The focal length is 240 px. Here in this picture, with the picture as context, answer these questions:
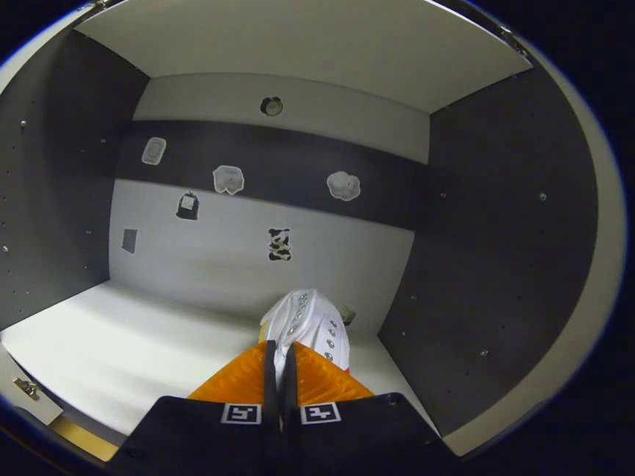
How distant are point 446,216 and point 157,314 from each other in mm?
426

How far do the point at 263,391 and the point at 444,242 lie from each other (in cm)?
27.1

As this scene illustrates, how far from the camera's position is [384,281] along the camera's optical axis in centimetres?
35.1

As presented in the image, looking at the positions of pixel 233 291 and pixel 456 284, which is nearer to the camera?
pixel 456 284

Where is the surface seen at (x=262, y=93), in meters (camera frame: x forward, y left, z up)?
(0.278, 0.071, 0.244)

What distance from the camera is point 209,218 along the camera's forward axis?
0.299 m

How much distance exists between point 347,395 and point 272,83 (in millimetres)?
402

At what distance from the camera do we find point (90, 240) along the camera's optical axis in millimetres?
229

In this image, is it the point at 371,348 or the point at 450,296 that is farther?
the point at 371,348

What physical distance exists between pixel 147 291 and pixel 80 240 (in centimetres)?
15.2

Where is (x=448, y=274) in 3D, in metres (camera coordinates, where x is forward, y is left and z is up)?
(0.245, -0.158, -0.049)

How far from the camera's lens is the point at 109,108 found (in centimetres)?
18.2

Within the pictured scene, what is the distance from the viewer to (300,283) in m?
0.333

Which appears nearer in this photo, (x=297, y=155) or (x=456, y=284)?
(x=456, y=284)

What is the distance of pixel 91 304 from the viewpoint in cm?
20.6

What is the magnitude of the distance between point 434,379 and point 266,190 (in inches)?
13.56

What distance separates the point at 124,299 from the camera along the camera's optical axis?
0.260 metres

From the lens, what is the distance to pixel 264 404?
0.068 metres

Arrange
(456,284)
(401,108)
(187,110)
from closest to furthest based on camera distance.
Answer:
(456,284) → (187,110) → (401,108)

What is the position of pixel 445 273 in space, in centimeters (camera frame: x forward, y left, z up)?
(25.1, -15.8, -4.8)

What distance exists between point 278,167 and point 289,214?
2.94 inches

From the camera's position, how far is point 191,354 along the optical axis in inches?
8.34

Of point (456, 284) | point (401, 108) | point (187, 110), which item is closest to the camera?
point (456, 284)
